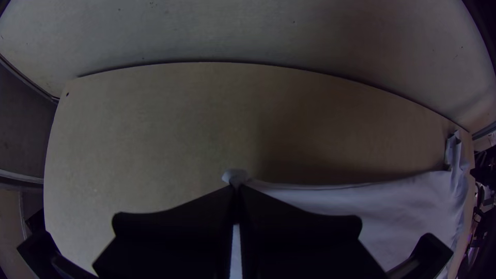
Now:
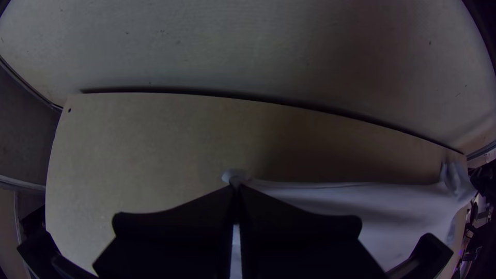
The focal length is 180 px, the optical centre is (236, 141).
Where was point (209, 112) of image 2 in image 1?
[200, 78]
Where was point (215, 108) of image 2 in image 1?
[206, 73]
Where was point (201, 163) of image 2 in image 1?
[193, 125]
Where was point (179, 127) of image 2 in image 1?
[171, 93]
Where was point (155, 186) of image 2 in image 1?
[146, 154]
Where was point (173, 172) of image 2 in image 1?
[165, 137]
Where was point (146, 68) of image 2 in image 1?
[139, 43]
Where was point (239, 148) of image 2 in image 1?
[231, 108]
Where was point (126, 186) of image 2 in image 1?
[119, 157]
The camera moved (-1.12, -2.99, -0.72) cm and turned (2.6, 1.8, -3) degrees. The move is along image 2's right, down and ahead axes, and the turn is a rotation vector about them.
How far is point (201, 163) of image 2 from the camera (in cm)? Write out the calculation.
Match in image 1: (193, 125)
Lens distortion: small
Corrected for the turn = (193, 125) rotated by (-2.6, -1.8, 3) degrees = (188, 131)
Disparity in y = 131 - 163 = -32 px
Pixels from centre = 131 - 141 = -10 px
Depth = (focal length * move down - pixels from centre * move ahead) / disparity = (180 * (-2.99) - (-10) * (-0.72)) / (-32) = (-538.2 - 7.2) / (-32) = -545.4 / (-32) = 17.0 cm
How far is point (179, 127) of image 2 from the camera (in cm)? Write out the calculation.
Match in image 1: (171, 93)
Lens distortion: too large to triangulate
Depth by eye ~ 17.6 cm
